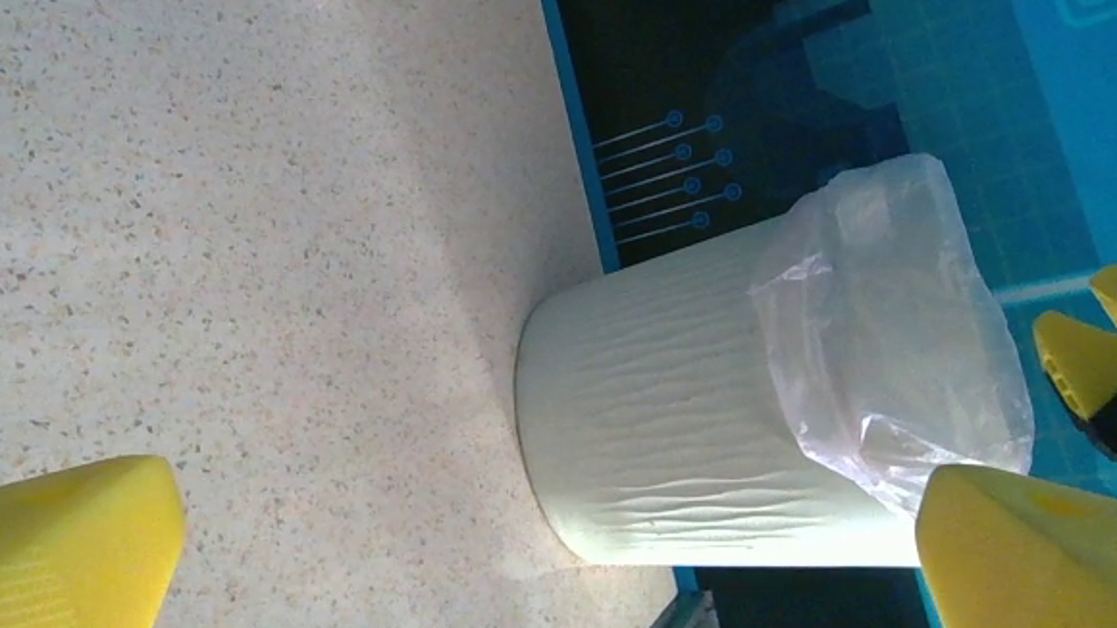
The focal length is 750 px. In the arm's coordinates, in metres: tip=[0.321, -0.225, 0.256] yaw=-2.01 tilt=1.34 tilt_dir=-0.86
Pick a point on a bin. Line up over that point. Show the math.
Bin: at (692, 420)
Where the gripper would land: left of the picture
Offset right in the picture ≈ 0.352 m
Offset up in the picture ≈ 0.148 m
Picture right, in the arm's axes = (cos(yaw), sin(yaw)) = (cos(-2.01), sin(-2.01)) = (-0.425, -0.905)
Picture up, in the arm's axes = (-sin(yaw), cos(yaw)) = (0.905, -0.425)
Move = offset right × picture right + offset up × picture up = 0.352 × (-0.425, -0.905) + 0.148 × (0.905, -0.425) = (-0.016, -0.381) m
New position = tip + move = (0.321, -0.225) + (-0.016, -0.381) = (0.305, -0.606) m
Distance to move = √((-0.016)² + (-0.381)²) = 0.381 m
Lined up before the move (within 0.02 m)? 0.381 ≥ 0.02, so no
